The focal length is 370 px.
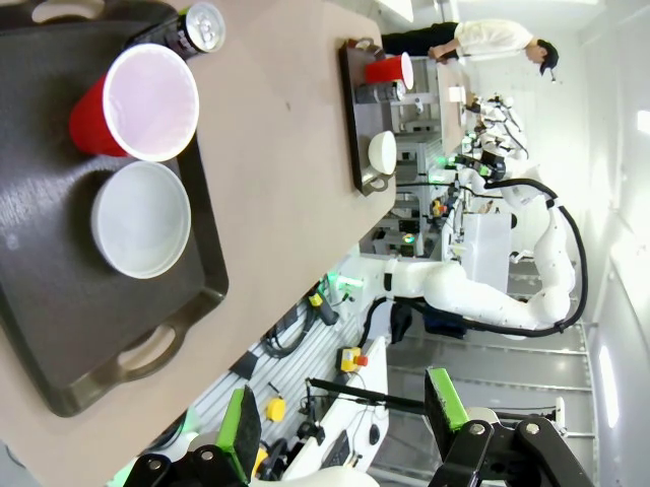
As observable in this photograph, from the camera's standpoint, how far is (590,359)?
342.9 centimetres

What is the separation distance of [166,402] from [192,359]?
0.241ft

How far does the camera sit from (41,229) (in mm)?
278

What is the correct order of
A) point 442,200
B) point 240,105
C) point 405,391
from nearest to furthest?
1. point 240,105
2. point 442,200
3. point 405,391

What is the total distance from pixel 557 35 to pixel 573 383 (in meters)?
4.352

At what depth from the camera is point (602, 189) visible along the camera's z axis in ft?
11.692

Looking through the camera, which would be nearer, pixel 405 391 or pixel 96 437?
pixel 96 437

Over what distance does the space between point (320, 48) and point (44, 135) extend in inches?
23.78

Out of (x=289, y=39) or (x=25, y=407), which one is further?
(x=289, y=39)

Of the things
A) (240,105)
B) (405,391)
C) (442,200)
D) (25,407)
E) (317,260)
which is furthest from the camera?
(405,391)

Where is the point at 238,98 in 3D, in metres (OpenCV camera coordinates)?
(-0.119, -0.230, 0.514)

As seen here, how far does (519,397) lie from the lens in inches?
133.24

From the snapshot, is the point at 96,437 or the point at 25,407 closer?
the point at 25,407

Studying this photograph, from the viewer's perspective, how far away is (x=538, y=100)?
4.062 metres

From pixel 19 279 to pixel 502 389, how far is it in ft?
13.958

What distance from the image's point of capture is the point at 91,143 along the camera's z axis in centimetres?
26.8

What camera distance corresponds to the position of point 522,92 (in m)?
4.133

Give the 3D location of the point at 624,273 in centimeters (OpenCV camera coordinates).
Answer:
(320.7, 23.0, 289.7)

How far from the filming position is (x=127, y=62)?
0.239 m

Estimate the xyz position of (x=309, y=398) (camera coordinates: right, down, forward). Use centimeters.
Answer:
(-2.6, 47.9, 113.9)

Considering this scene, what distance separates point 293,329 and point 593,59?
5050 millimetres

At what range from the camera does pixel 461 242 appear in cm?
290.0

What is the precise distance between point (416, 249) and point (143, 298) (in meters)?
2.728
